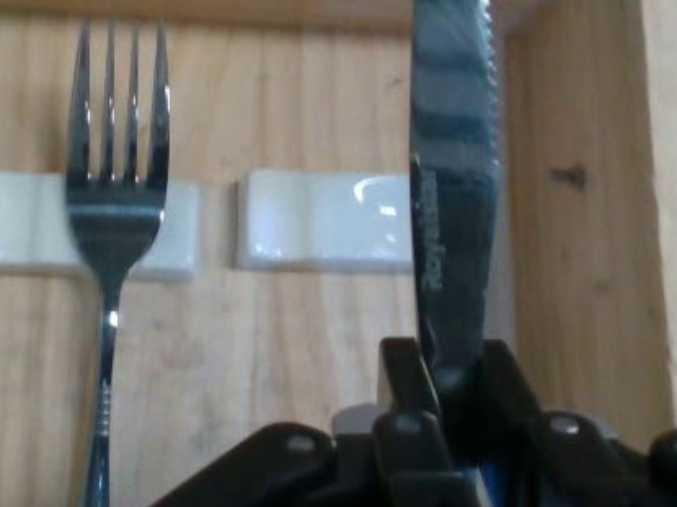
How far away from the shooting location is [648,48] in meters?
0.282

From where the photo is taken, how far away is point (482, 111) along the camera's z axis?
0.167 m

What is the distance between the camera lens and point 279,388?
32.8 centimetres

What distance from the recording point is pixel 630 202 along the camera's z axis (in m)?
0.288

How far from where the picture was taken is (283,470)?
129mm

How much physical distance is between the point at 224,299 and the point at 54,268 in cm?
5.7

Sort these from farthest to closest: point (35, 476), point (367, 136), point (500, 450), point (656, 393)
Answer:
point (367, 136) → point (35, 476) → point (656, 393) → point (500, 450)

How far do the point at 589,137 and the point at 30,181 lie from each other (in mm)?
178

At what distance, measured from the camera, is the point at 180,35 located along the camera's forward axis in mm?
351

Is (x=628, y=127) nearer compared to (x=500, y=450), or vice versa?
(x=500, y=450)

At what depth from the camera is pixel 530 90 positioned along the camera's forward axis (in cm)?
35.5

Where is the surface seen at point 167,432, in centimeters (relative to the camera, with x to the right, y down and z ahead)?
(-5.6, 5.8, 31.9)

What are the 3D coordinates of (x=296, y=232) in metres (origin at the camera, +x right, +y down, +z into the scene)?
(-0.014, -0.007, 0.328)

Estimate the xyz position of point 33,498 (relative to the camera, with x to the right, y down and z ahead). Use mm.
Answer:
(-96, 77, 308)

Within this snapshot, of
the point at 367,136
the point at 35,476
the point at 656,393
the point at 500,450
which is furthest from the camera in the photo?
the point at 367,136

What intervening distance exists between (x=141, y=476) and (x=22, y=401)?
0.149 ft

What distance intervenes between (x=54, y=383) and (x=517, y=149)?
0.594 ft

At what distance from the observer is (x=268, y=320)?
1.091 ft

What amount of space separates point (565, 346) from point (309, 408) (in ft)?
0.278

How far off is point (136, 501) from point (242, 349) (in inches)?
2.32

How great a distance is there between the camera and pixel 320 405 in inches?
12.96

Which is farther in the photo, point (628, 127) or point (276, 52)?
point (276, 52)
